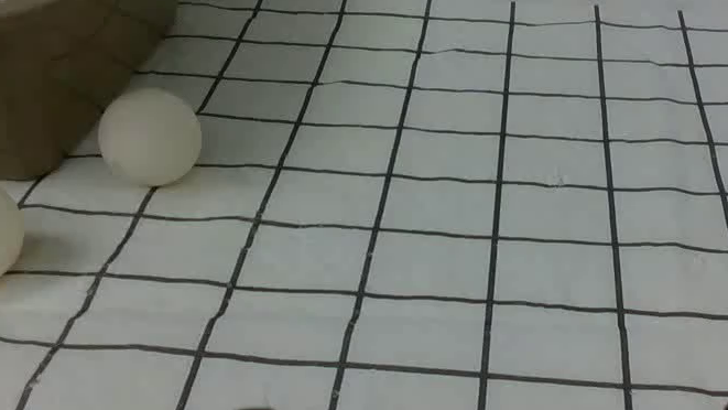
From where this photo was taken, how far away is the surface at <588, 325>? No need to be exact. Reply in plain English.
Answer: The depth is 38 centimeters.
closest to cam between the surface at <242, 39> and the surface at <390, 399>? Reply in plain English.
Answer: I'd say the surface at <390, 399>.
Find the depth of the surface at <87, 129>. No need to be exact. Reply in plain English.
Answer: About 50 centimeters.
